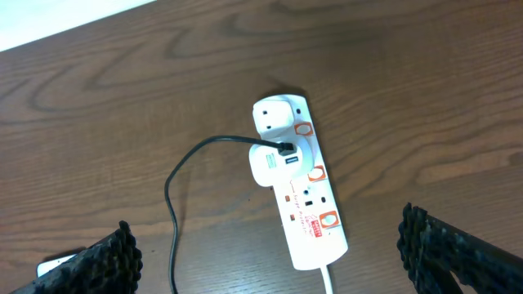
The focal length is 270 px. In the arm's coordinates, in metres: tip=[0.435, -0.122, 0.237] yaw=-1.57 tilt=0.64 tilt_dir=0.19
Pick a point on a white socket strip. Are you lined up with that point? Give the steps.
White socket strip: at (292, 171)
Going straight down, the gripper lands at: (286, 212)
Gap right in the image ~ 0.009 m
Gap up in the image ~ 0.044 m
Image right, in the arm's axes = (cos(yaw), sin(yaw)) = (cos(-1.57), sin(-1.57)) = (0.001, -1.000)
Image up, in the arm's axes = (-sin(yaw), cos(yaw)) = (1.000, 0.001)
Move = gap right * image right + gap up * image up = 0.009 * (0.001, -1.000) + 0.044 * (1.000, 0.001) = (0.044, -0.009) m
New position = tip + move = (0.435, -0.122) + (0.044, -0.009) = (0.479, -0.131) m
Length of the move = sqrt(0.044**2 + (-0.009)**2) = 0.045 m
Lined up (within 0.02 m)? 0.045 >= 0.02, so no
